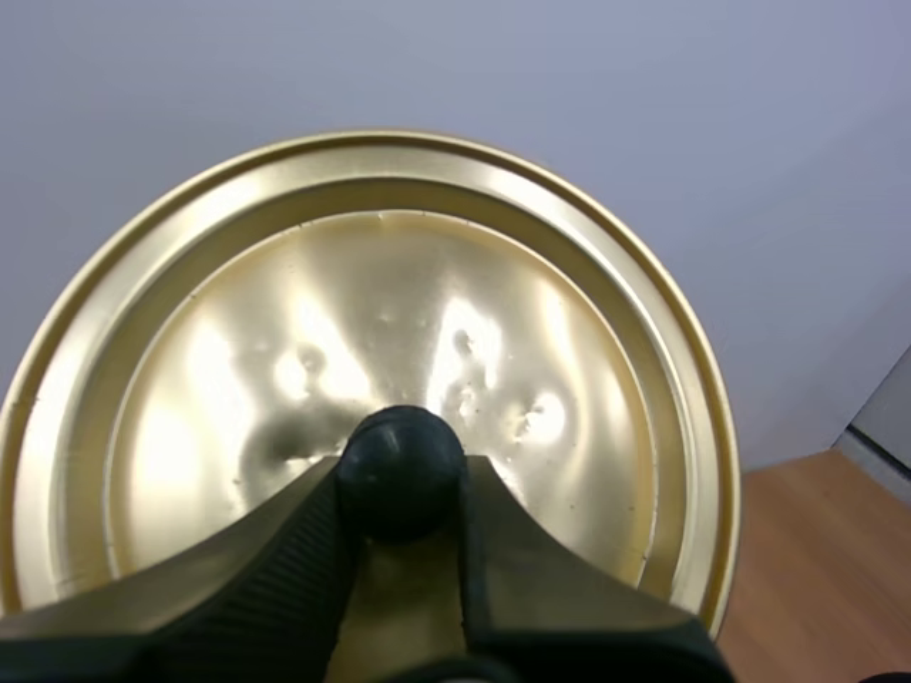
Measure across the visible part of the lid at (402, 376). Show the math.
Actual size ≈ 16.1 cm
Edges: (21, 366), (722, 385)
Apparent size = √((722 - 21)² + (385 - 366)²) = 701 px
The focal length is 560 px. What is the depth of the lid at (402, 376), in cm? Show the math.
Depth = focal length × actual size / apparent size = 560 × 16.1 / 701 = 12.9 cm
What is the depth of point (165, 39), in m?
0.188
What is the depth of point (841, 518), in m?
0.632
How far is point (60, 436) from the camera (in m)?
0.118
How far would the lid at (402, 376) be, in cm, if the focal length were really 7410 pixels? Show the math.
Depth = focal length × actual size / apparent size = 7410 × 16.1 / 701 = 170.2 cm
